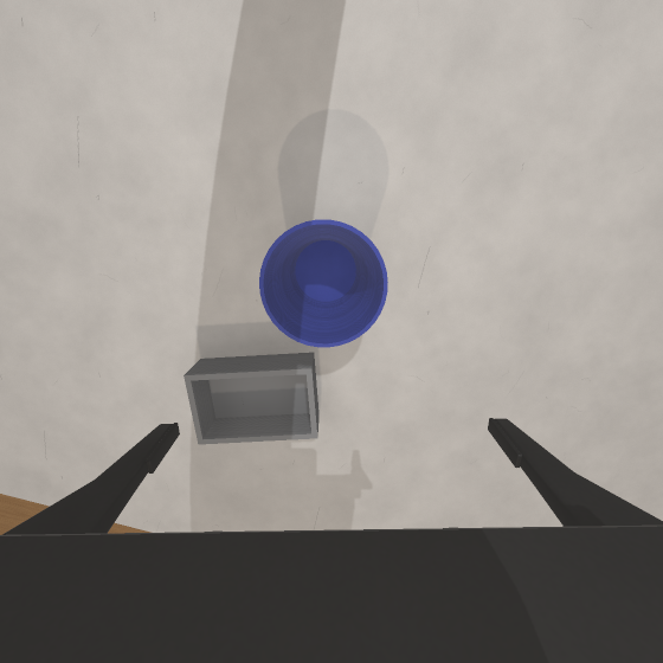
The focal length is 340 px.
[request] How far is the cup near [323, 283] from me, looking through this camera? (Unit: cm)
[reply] 32.1
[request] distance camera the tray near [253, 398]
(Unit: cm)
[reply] 35.9
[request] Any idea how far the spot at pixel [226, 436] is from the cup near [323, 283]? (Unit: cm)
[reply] 17.9
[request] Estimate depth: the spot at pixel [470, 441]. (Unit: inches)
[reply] 14.9
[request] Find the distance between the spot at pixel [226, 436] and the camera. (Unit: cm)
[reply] 33.3
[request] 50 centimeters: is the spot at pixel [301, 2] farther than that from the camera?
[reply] No
